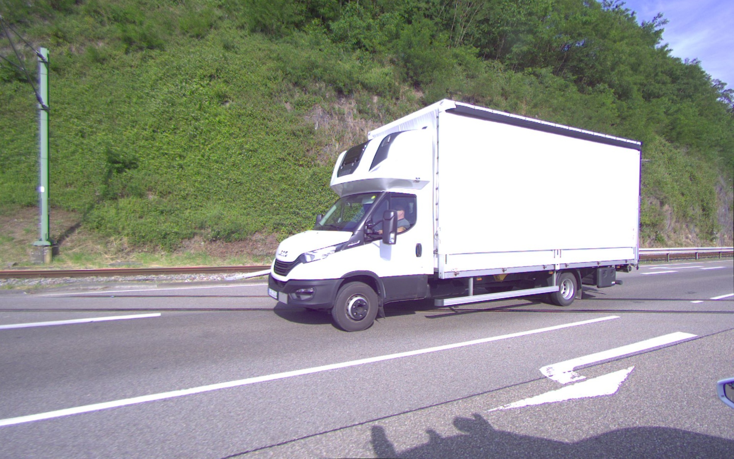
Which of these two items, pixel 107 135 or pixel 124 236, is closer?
pixel 124 236

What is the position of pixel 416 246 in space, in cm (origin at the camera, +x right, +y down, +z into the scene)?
(77, 22, 628)

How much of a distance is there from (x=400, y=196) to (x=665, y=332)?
15.5 ft

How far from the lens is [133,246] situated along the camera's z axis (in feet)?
51.9

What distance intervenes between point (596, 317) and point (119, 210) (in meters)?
18.7

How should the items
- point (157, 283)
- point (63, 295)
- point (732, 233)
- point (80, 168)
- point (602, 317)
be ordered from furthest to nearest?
point (732, 233), point (80, 168), point (157, 283), point (63, 295), point (602, 317)

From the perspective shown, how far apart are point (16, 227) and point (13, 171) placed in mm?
4345

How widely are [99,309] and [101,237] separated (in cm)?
1043

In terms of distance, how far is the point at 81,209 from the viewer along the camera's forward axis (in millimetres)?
16942

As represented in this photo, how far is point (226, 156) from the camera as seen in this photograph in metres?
21.8

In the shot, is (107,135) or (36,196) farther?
(107,135)

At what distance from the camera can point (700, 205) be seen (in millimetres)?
43818

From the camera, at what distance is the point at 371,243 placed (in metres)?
6.07

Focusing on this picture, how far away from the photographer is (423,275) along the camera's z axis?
6.33 m

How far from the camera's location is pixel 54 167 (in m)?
18.4

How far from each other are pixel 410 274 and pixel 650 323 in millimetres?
4414

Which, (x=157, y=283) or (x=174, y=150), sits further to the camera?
(x=174, y=150)

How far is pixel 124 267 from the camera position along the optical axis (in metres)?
14.2

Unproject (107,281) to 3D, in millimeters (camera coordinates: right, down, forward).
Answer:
(-7545, 1361, 10831)

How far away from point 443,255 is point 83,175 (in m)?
19.3

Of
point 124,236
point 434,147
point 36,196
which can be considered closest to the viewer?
point 434,147

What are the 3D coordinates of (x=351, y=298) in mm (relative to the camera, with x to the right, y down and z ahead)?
(-289, 1025, 6040)

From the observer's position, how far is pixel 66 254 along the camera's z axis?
1473 centimetres
